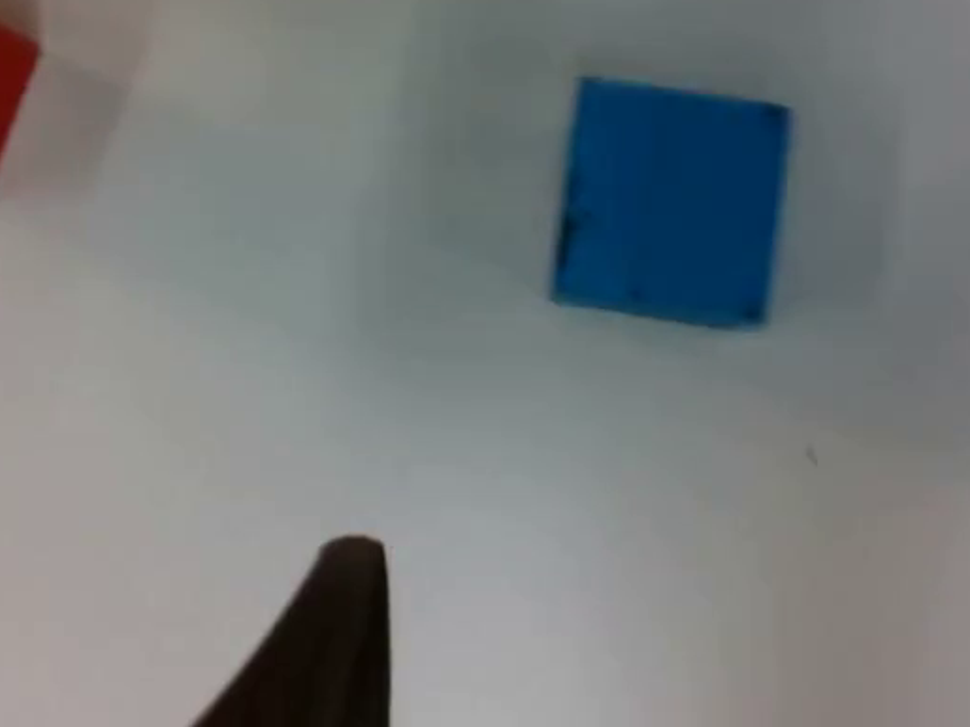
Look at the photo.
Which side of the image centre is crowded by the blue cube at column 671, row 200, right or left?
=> right
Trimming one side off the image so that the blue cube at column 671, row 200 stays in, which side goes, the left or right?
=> left
